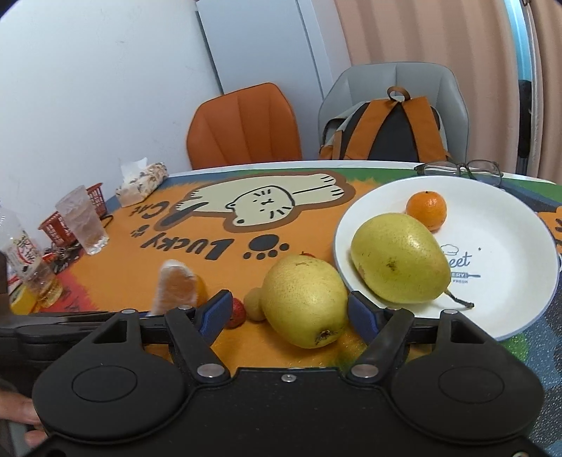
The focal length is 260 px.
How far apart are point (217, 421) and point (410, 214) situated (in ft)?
0.804

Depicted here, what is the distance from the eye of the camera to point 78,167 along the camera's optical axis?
0.621m

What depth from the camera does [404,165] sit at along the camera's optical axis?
38.4 cm

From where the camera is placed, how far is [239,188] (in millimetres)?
461

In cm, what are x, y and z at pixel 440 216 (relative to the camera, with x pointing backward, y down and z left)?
(-22.3, -1.6, -14.6)

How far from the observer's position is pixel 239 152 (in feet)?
3.492

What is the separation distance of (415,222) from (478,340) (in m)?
0.117

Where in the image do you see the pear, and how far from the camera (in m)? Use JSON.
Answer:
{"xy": [304, 299], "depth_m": 0.138}

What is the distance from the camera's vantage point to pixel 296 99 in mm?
985

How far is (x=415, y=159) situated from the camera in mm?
540

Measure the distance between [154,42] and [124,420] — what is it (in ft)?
3.942

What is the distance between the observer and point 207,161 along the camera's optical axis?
1035mm

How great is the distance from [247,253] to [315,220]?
9.1 centimetres

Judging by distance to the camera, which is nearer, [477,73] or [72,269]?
[72,269]

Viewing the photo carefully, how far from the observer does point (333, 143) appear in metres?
0.659

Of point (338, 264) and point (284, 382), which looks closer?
point (284, 382)

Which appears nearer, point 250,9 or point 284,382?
point 284,382

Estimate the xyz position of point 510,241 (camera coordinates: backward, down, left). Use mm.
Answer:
(-181, 8, -209)
